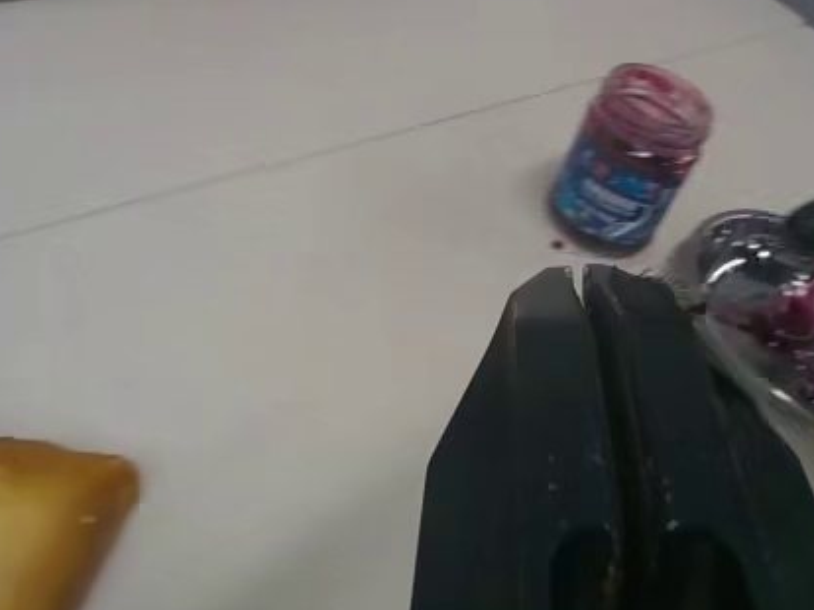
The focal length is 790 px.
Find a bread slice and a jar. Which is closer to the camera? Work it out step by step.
Bread slice: at (2, 526), depth ≈ 19.1 cm
Jar: at (632, 156), depth ≈ 34.7 cm
Compare the depths: 19.1 < 34.7
Closer to the camera: bread slice
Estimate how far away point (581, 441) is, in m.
0.064
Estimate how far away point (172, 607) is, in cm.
21.0
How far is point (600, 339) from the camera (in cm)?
8.1
